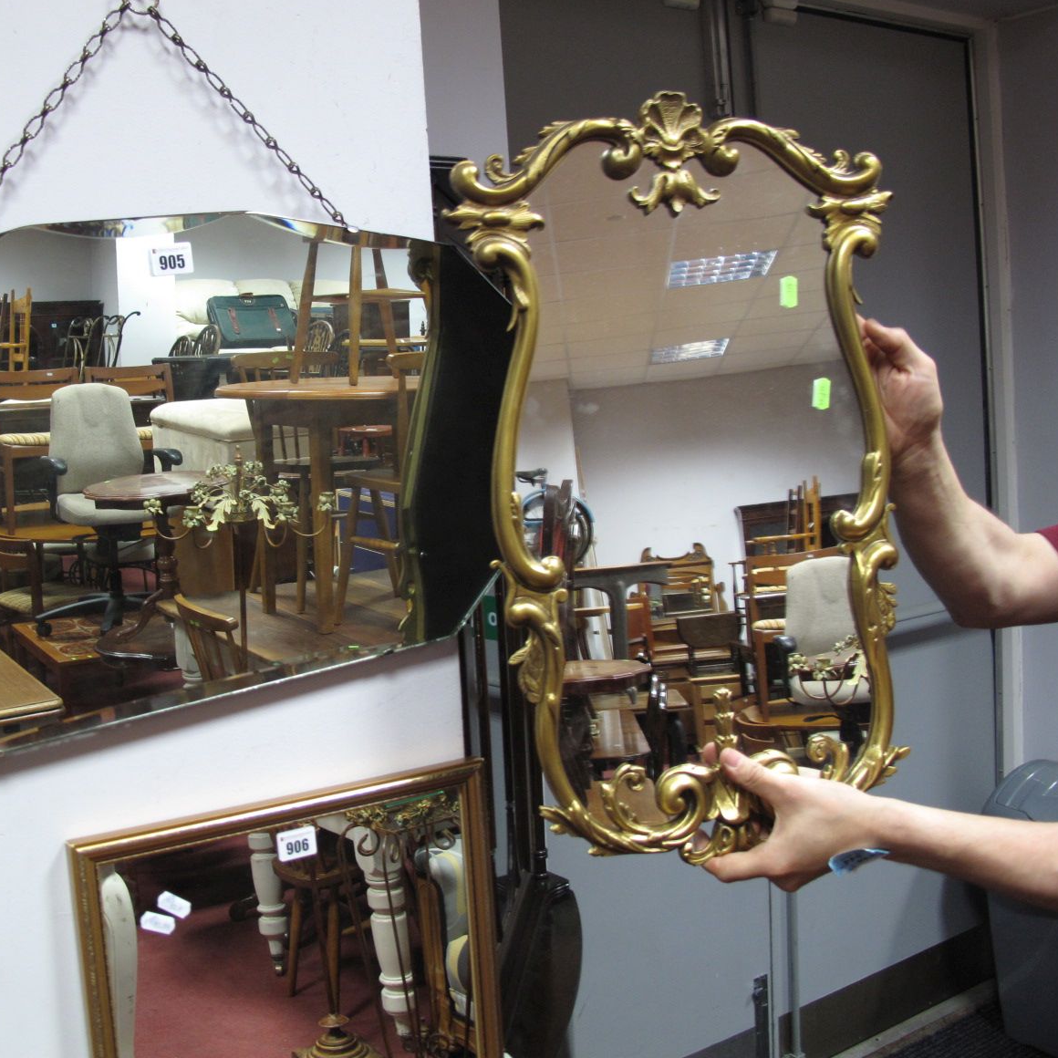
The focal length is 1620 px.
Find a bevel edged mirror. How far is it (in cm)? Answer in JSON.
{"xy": [75, 288], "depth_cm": 137.2}
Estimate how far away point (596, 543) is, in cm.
155.9
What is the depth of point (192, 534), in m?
1.454
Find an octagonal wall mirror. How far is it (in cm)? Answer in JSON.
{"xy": [104, 394], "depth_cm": 139.7}
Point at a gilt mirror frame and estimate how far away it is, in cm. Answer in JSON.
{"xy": [544, 576], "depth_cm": 143.7}
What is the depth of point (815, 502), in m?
1.564
